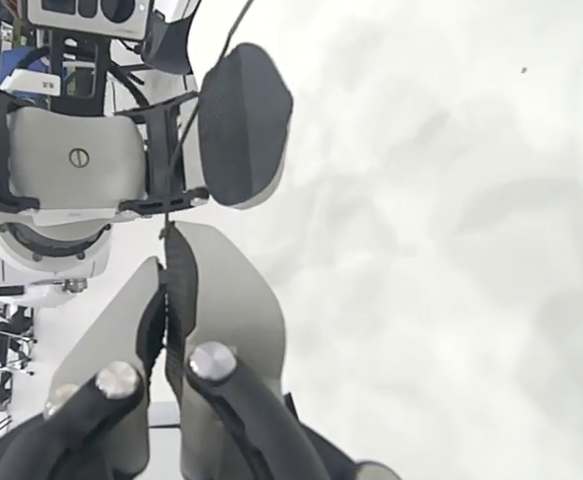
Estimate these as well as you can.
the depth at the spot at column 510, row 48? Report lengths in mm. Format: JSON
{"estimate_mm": 218}
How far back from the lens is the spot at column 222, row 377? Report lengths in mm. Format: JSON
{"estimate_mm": 81}
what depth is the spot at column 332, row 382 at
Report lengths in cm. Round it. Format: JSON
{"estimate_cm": 26}
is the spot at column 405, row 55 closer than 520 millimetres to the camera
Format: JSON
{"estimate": true}
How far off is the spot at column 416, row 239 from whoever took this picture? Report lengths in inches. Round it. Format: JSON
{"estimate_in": 9}
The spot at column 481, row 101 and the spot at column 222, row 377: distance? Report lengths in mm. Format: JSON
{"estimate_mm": 188}
